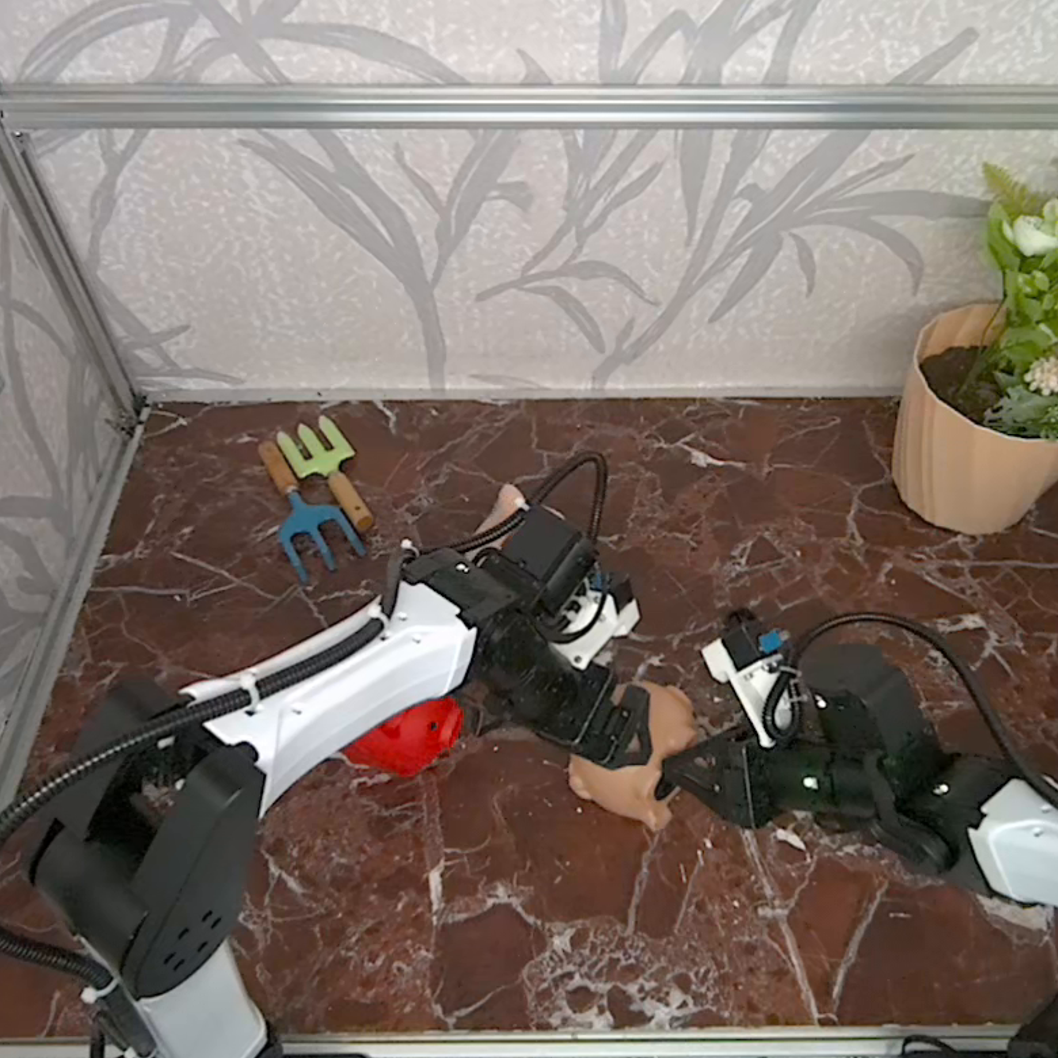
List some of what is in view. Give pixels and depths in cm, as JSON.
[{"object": "green toy garden rake", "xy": [328, 460], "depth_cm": 115.9}, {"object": "aluminium frame crossbar", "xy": [29, 111], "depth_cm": 94.9}, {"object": "blue toy garden fork", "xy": [300, 518], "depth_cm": 110.0}, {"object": "peach flower pot", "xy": [956, 468], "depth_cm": 100.4}]
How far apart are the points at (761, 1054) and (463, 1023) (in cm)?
23.6
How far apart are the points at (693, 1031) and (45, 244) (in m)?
0.979
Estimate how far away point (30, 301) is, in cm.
106.9
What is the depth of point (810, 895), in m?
0.854
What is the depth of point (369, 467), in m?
1.162
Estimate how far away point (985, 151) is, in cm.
102.9
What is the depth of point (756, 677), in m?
0.781
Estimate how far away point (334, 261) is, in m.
1.122
